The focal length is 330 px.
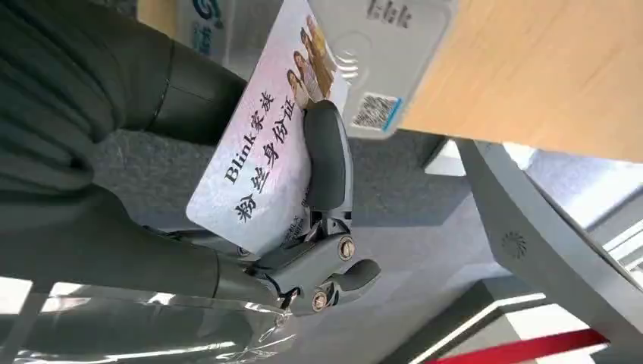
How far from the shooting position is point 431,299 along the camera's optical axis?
3.203 metres

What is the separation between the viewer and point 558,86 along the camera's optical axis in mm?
259

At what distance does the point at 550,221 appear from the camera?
116.0cm

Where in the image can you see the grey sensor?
(387, 53)

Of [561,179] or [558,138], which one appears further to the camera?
[561,179]

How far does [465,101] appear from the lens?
240 millimetres

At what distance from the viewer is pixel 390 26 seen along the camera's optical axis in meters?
0.149

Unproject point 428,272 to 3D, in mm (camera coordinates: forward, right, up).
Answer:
(2659, 861, -713)

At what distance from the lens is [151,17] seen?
149 millimetres

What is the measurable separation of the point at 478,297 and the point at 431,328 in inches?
30.47

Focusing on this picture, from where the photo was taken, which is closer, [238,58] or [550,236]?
[238,58]

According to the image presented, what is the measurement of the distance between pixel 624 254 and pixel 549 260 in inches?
128.91

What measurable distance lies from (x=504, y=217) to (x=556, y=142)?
3.332ft

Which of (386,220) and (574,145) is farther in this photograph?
(386,220)

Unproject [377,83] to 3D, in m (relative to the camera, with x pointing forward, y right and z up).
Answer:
(0.169, 0.029, 0.052)

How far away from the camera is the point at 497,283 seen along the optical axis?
10.826 feet

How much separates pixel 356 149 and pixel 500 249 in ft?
2.215

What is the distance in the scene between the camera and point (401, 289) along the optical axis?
9.033 ft

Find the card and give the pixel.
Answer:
[261, 162]
